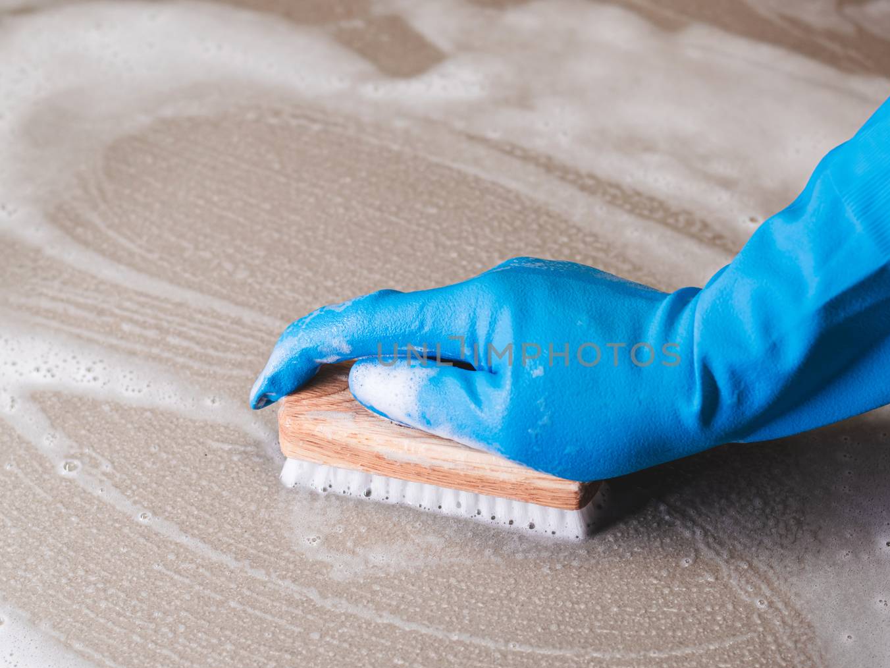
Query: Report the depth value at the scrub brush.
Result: 51 centimeters
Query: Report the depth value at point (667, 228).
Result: 64 centimeters
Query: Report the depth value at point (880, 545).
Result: 52 centimeters
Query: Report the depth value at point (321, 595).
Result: 51 centimeters
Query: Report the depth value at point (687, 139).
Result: 68 centimeters
